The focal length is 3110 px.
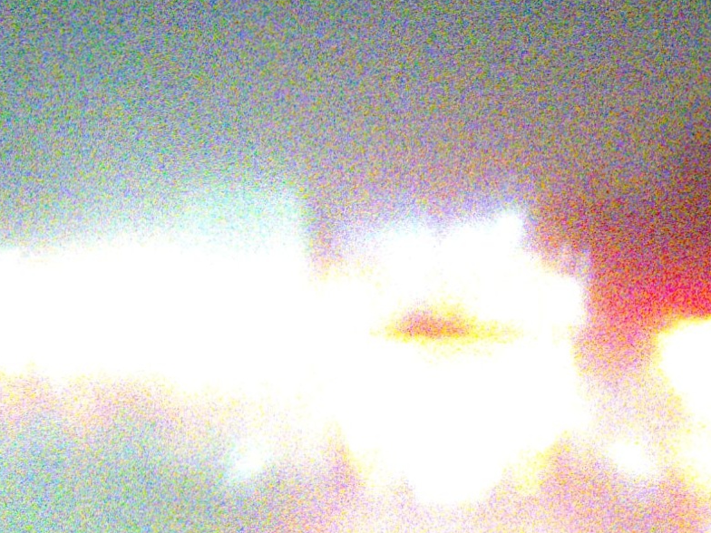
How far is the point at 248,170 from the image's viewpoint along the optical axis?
201 ft

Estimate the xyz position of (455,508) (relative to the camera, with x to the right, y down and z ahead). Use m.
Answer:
(0.69, 1.66, 21.43)

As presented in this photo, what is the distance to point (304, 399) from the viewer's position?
61.3 m

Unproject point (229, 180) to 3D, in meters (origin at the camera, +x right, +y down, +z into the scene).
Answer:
(-2.47, -1.68, 61.22)

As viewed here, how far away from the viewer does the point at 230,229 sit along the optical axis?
6122 centimetres

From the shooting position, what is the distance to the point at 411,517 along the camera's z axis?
21.5 m

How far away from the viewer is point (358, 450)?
70.8 feet

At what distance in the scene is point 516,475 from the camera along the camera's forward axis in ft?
70.7

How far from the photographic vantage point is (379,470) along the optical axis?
21.6 metres

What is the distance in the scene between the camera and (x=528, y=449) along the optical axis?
70.5 ft

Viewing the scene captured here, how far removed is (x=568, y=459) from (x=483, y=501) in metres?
0.67

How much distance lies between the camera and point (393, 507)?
2150cm

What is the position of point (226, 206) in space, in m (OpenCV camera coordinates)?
(-2.52, -1.17, 61.15)
